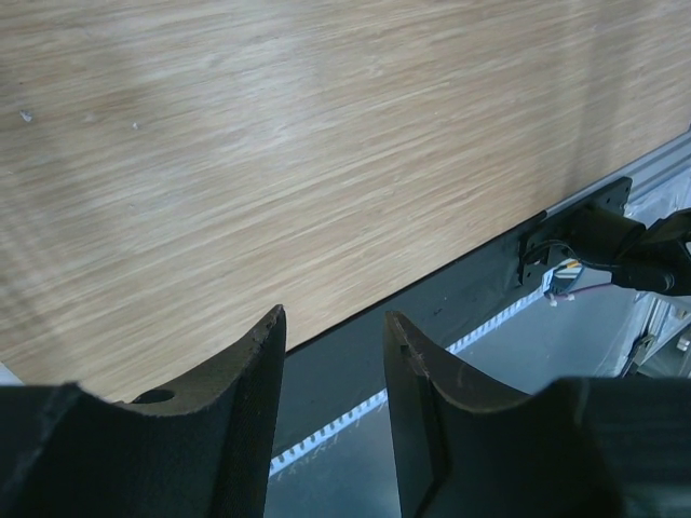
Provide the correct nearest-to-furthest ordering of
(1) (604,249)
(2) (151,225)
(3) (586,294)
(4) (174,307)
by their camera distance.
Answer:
(2) (151,225)
(4) (174,307)
(1) (604,249)
(3) (586,294)

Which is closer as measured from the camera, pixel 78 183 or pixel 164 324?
pixel 78 183

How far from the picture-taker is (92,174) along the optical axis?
214 millimetres

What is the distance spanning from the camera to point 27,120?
0.190m

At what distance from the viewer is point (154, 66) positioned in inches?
8.22

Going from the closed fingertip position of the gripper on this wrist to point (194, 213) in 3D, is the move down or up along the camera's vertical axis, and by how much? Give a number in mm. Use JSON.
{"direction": "up", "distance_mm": 47}

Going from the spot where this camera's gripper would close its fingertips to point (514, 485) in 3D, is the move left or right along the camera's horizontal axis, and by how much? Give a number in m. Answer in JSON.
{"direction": "right", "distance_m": 0.022}

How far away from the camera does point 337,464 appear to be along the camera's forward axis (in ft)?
1.460

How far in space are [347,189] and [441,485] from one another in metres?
0.254

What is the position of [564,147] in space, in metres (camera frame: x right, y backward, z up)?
(0.224, -0.433, 0.117)

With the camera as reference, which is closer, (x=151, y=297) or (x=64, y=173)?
(x=64, y=173)

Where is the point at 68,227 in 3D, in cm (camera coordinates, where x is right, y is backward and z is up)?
(-14.4, -21.8, 1.8)

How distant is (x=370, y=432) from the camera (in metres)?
0.454

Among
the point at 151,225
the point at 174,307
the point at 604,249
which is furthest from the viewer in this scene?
the point at 604,249

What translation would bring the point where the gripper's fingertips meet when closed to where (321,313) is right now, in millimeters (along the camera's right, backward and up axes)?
(-17, -195, -24)

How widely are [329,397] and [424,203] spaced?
0.643 feet

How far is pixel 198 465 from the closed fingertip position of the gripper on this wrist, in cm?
9.6

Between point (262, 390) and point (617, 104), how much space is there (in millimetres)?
512

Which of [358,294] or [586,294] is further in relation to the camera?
[586,294]

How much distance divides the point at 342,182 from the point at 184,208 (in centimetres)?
11.0

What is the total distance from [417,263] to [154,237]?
22.4 centimetres

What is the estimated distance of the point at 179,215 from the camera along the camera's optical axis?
0.813ft

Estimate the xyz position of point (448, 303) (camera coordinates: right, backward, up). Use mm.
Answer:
(104, -434, -43)

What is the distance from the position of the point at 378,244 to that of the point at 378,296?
52 millimetres

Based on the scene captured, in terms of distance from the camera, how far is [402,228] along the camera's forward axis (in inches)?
13.94

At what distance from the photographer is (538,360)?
62.8 centimetres

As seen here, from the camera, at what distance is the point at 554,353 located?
0.650 meters
